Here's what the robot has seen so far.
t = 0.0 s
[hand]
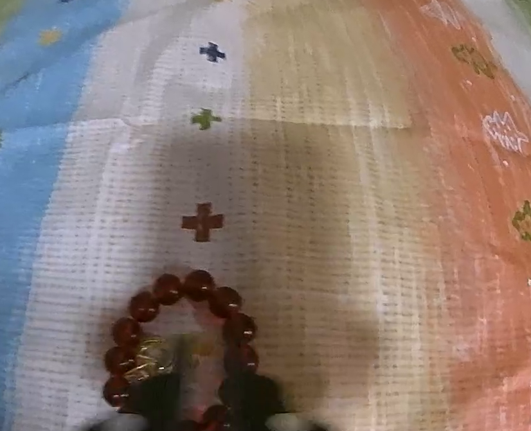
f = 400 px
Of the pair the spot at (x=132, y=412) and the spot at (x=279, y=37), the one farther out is the spot at (x=279, y=37).
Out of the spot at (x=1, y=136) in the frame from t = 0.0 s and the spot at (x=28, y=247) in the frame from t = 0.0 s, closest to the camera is the spot at (x=28, y=247) in the frame from t = 0.0 s.
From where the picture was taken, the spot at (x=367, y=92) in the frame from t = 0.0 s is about 225 millimetres away.
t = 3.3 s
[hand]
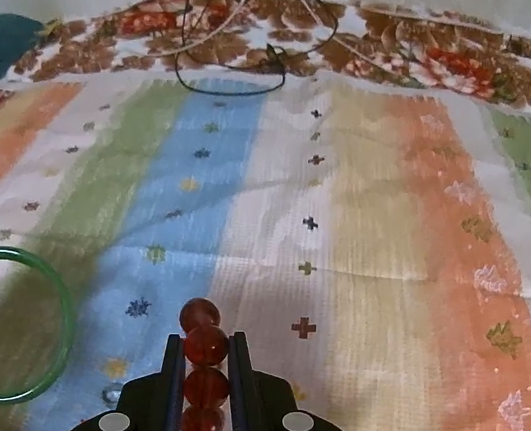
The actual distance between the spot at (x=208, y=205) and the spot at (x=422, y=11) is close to 747 millimetres.
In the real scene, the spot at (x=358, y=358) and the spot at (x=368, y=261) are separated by 101 millimetres, point to point.
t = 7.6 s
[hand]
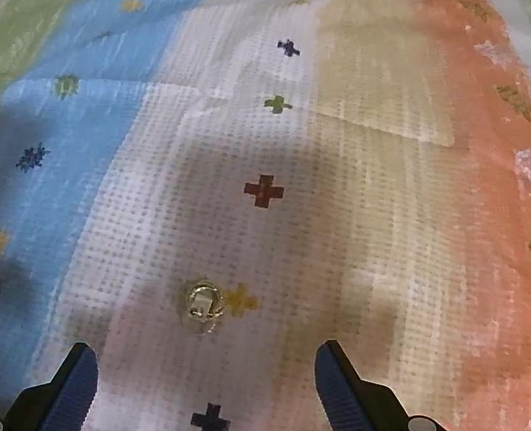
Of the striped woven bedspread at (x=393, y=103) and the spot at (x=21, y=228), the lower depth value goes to the spot at (x=21, y=228).
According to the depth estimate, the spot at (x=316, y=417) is 153 millimetres from the camera.
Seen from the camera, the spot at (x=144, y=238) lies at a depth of 188 millimetres.
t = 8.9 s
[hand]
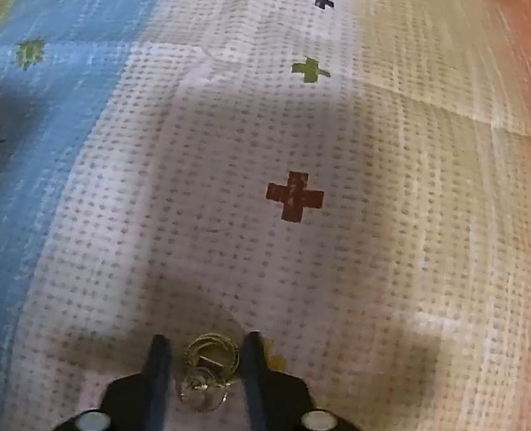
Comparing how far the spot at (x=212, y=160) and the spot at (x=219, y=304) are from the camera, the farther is the spot at (x=212, y=160).
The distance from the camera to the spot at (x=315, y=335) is 122 millimetres.
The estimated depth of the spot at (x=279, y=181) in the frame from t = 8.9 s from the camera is 143 millimetres.
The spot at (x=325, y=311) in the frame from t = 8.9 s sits 125 millimetres from the camera.
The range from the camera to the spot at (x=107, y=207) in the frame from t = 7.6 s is 194 millimetres.
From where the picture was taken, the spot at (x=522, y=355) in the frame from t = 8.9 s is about 123 millimetres away.
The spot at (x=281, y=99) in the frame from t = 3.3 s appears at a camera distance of 594 millimetres.
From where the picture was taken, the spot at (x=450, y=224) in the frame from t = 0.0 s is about 187 millimetres away.
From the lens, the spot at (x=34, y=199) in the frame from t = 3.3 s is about 426 millimetres away.
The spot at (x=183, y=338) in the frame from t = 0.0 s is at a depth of 157 millimetres.
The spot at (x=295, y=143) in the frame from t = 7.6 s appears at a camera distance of 220 millimetres.
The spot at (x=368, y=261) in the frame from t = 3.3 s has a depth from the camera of 359 millimetres.
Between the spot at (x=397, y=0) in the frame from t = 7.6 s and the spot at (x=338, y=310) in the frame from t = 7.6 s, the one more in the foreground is the spot at (x=338, y=310) in the frame from t = 7.6 s.
